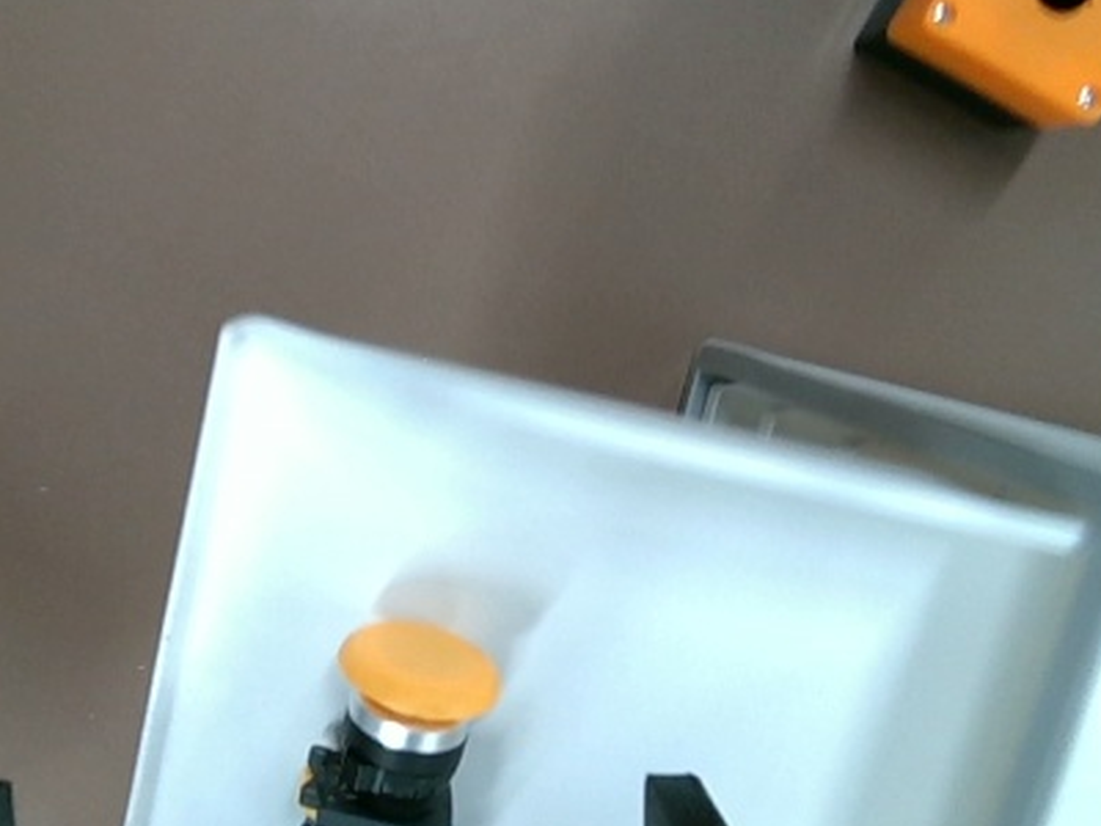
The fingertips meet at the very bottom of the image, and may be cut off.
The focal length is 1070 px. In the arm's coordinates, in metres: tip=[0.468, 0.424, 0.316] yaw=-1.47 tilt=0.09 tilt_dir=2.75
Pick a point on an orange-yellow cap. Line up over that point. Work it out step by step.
Orange-yellow cap: pixel (414, 670)
Spot straight below the gripper: (369, 571)
Gap right in the image ≈ 0.011 m
Gap up in the image ≈ -0.017 m
Image right, in the arm's axes = (cos(yaw), sin(yaw)) = (cos(-1.47), sin(-1.47)) = (0.101, -0.995)
Image up, in the arm's axes = (-sin(yaw), cos(yaw)) = (0.995, 0.101)
Move = gap right × image right + gap up × image up = 0.011 × (0.101, -0.995) + (-0.017) × (0.995, 0.101) = (-0.016, -0.013) m
New position = tip + move = (0.468, 0.424) + (-0.016, -0.013) = (0.452, 0.411) m
Distance to move = √((-0.016)² + (-0.013)²) = 0.021 m
Lined up to begin with (within 0.02 m)? 0.021 ≥ 0.02, so no
